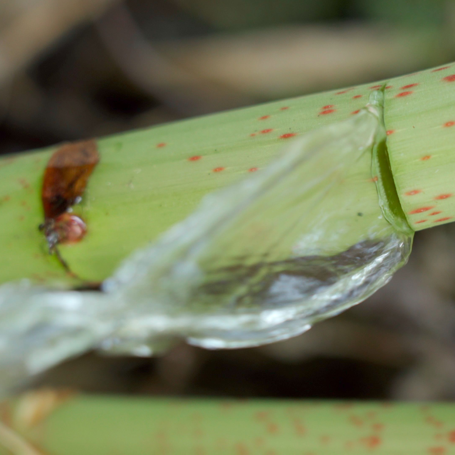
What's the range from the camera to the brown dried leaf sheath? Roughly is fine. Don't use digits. Nine centimetres
